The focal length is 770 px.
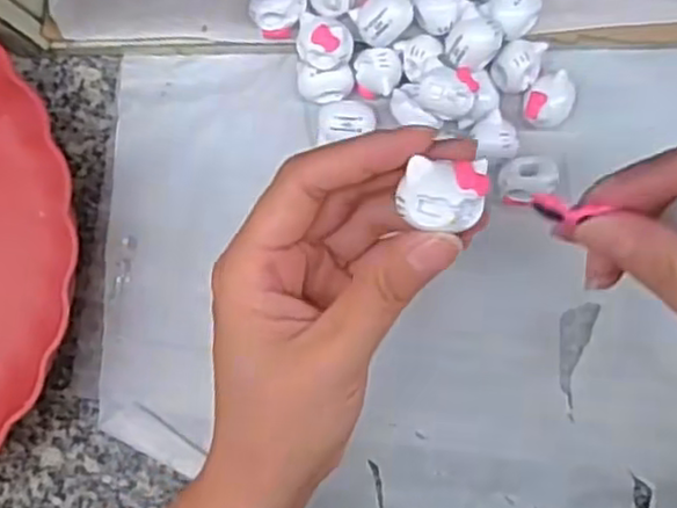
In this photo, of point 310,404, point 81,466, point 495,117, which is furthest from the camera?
point 81,466

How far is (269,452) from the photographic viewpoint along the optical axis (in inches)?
9.31

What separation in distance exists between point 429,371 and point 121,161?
17.4 cm

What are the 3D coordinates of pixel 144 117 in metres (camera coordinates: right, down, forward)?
(-0.092, -0.064, 0.365)

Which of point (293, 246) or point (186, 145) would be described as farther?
point (186, 145)

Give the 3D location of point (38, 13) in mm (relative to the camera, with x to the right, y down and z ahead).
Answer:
(-135, -108, 346)

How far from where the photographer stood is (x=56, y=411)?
14.65 inches

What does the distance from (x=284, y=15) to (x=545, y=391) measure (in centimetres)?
20.3

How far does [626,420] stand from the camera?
34.6 centimetres

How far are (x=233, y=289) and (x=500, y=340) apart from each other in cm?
16.3

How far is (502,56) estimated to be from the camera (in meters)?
0.333

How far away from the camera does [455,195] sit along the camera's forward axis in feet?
0.717

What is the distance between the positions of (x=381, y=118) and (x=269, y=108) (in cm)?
5.4

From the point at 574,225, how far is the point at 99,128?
0.804 ft

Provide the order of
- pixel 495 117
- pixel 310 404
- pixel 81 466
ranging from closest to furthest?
pixel 310 404
pixel 495 117
pixel 81 466

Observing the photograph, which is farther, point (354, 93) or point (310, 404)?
point (354, 93)

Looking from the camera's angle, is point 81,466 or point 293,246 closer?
point 293,246

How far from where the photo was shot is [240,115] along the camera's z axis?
1.202 feet

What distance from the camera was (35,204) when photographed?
0.367 m

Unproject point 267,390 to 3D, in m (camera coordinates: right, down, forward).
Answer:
(-0.021, 0.041, 0.232)

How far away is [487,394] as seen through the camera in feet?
1.157

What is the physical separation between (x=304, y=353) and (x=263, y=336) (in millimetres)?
13

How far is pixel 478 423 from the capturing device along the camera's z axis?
1.158ft
